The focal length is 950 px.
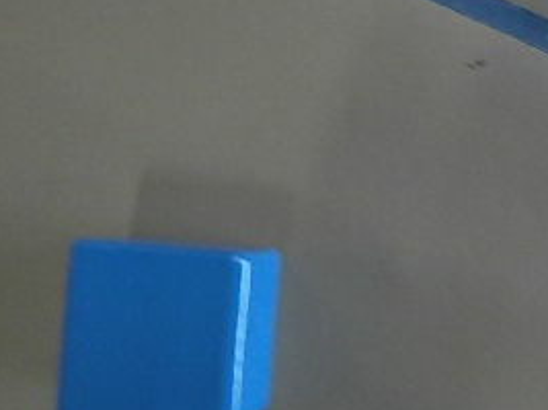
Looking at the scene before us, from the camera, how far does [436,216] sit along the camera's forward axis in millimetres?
298

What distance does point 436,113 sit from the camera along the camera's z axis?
0.298 meters

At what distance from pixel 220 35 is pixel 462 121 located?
83 mm

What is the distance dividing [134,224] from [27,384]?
61mm

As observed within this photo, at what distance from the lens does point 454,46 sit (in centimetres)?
29.8

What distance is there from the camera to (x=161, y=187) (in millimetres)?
314

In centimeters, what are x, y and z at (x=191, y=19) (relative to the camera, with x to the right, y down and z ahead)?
(-2.6, -6.0, 31.3)

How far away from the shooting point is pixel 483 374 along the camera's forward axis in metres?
0.294

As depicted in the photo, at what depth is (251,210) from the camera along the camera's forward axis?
0.308 meters

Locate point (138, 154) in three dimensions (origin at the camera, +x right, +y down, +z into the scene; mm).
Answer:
(-43, -16, 315)

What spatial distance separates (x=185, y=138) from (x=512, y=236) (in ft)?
0.358

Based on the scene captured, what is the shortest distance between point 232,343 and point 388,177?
3.00 inches

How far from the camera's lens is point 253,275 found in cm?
26.9

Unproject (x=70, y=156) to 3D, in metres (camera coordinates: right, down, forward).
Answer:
(-0.064, -0.016, 0.319)

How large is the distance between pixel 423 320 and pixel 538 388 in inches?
1.65

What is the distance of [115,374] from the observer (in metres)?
0.268

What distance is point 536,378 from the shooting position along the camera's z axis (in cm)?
29.1

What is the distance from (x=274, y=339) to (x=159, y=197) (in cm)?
5.9
